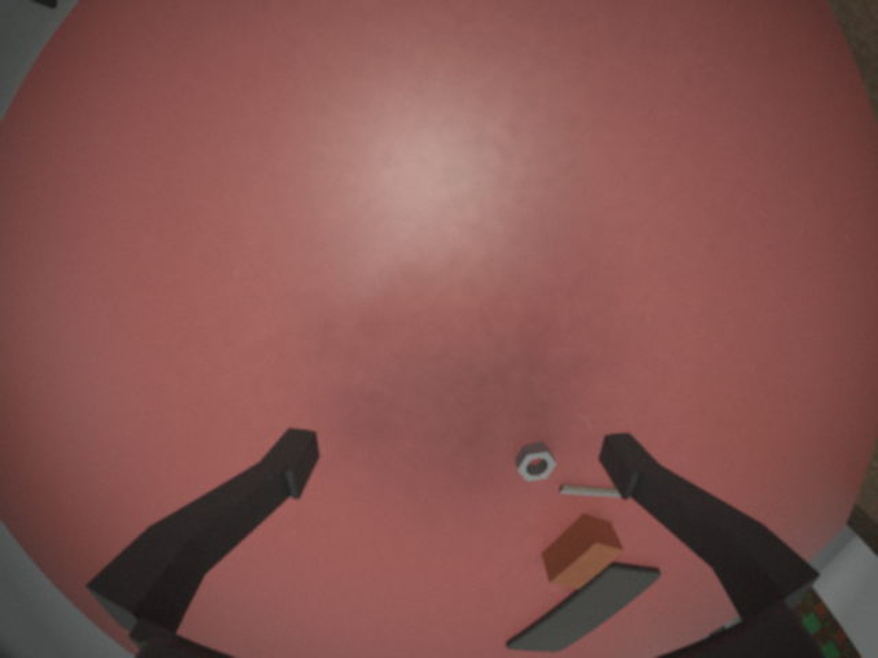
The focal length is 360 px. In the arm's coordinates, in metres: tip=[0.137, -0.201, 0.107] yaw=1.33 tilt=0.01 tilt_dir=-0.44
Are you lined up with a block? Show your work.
Block: at (580, 551)
Where the gripper would land: (456, 376)
Offset right in the picture ≈ 0.083 m
Offset up in the picture ≈ -0.112 m
Picture right, in the arm's axes = (cos(yaw), sin(yaw)) = (cos(1.33), sin(1.33)) = (0.238, 0.971)
Picture up, in the arm's axes = (-sin(yaw), cos(yaw)) = (-0.971, 0.238)
Move = offset right × picture right + offset up × picture up = 0.083 × (0.238, 0.971) + (-0.112) × (-0.971, 0.238) = (0.129, 0.054) m
New position = tip + move = (0.137, -0.201) + (0.129, 0.054) = (0.266, -0.147) m
Length of the move = √(0.129² + 0.054²) = 0.140 m
Lined up (within 0.02 m)? 0.140 ≥ 0.02, so no
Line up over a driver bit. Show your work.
Driver bit: at (589, 491)
Where the gripper would land: (456, 376)
Offset right in the picture ≈ 0.086 m
Offset up in the picture ≈ -0.078 m
Picture right, in the arm's axes = (cos(yaw), sin(yaw)) = (cos(1.33), sin(1.33)) = (0.238, 0.971)
Picture up, in the arm's axes = (-sin(yaw), cos(yaw)) = (-0.971, 0.238)
Move = offset right × picture right + offset up × picture up = 0.086 × (0.238, 0.971) + (-0.078) × (-0.971, 0.238) = (0.096, 0.065) m
New position = tip + move = (0.137, -0.201) + (0.096, 0.065) = (0.233, -0.136) m
Length of the move = √(0.096² + 0.065²) = 0.116 m
Lined up before the move (within 0.02 m)? 0.116 ≥ 0.02, so no
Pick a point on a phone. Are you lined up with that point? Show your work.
Phone: at (586, 607)
Where the gripper would land: (456, 376)
Offset right in the picture ≈ 0.129 m
Offset up in the picture ≈ -0.230 m
Picture right, in the arm's axes = (cos(yaw), sin(yaw)) = (cos(1.33), sin(1.33)) = (0.238, 0.971)
Picture up, in the arm's axes = (-sin(yaw), cos(yaw)) = (-0.971, 0.238)
Move = offset right × picture right + offset up × picture up = 0.129 × (0.238, 0.971) + (-0.230) × (-0.971, 0.238) = (0.254, 0.071) m
New position = tip + move = (0.137, -0.201) + (0.254, 0.071) = (0.391, -0.130) m
Length of the move = √(0.254² + 0.071²) = 0.264 m
Lined up (within 0.02 m)? 0.264 ≥ 0.02, so no
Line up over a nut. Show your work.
Nut: at (538, 468)
Where the gripper would land: (456, 376)
Offset right in the picture ≈ 0.049 m
Offset up in the picture ≈ -0.056 m
Picture right, in the arm's axes = (cos(yaw), sin(yaw)) = (cos(1.33), sin(1.33)) = (0.238, 0.971)
Picture up, in the arm's axes = (-sin(yaw), cos(yaw)) = (-0.971, 0.238)
Move = offset right × picture right + offset up × picture up = 0.049 × (0.238, 0.971) + (-0.056) × (-0.971, 0.238) = (0.066, 0.034) m
New position = tip + move = (0.137, -0.201) + (0.066, 0.034) = (0.203, -0.167) m
Length of the move = √(0.066² + 0.034²) = 0.074 m
Lined up before the move (within 0.02 m)? 0.074 ≥ 0.02, so no
